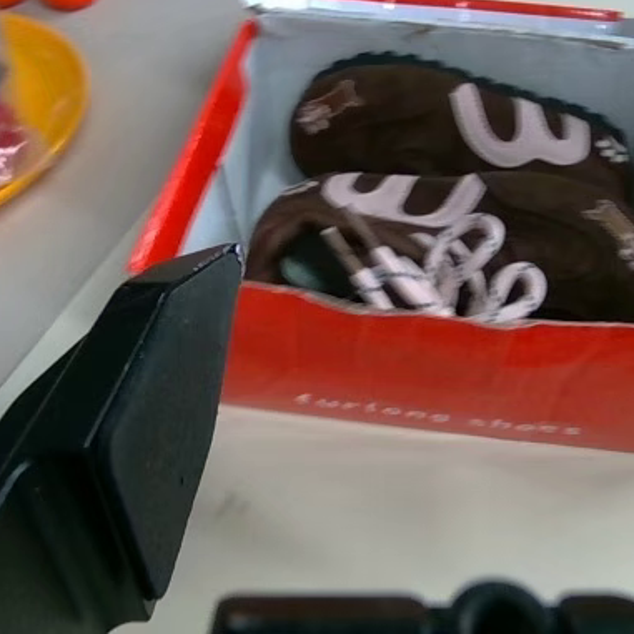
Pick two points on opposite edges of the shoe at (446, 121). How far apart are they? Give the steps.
Physical size ≈ 14.8 cm
Opposite edges: (295, 111), (623, 134)
Size in the image = √((623 - 295)² + (134 - 111)²) = 329 px
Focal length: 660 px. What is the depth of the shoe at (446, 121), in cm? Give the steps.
Distance = focal length × physical size / size in the image = 660 × 14.8 / 329 = 29.7 cm
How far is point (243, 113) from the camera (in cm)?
29.1
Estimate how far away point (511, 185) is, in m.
0.25
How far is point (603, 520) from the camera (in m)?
0.23
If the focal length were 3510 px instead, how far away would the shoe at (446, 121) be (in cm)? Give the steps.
Distance = focal length × physical size / size in the image = 3510 × 14.8 / 329 = 157.9 cm
